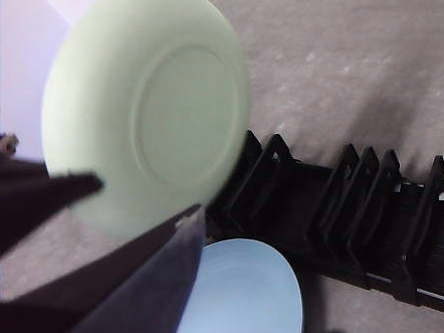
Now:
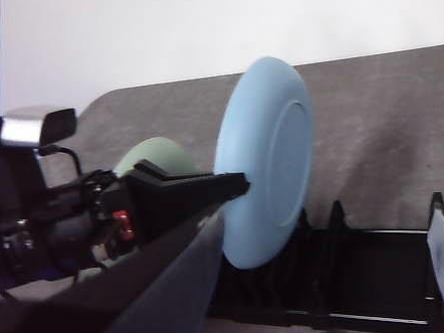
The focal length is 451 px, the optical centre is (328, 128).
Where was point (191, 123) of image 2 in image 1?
[281, 36]
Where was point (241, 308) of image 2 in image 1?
[316, 260]
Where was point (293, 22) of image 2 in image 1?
out of view
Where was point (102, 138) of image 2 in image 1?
hidden
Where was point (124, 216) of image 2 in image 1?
moved
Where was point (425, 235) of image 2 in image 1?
out of view
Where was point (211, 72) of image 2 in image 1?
out of view
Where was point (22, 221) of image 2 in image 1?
moved
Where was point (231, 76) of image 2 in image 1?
out of view
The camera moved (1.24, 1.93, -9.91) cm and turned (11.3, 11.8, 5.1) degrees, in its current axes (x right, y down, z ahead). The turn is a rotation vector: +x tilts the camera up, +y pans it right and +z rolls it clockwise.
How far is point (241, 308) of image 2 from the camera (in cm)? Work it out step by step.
Same point in image 1: (316, 260)
Lens distortion: small
Corrected for the turn = (316, 260) rotated by (-11.3, -11.8, -5.1) degrees = (233, 374)
Disparity in y = 374 - 308 = 66 px
Pixels from centre = 374 - 128 = 246 px
Depth = (focal length * move down - pixels from centre * move ahead) / disparity = (451 * 1.93 - 246 * (-9.91)) / 66 = (870.43 - (-2437.86)) / 66 = 3308.29 / 66 = 50.1 cm
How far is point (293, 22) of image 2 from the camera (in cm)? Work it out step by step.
Same point in image 1: out of view, so can't triangulate
Depth: about 85.5 cm
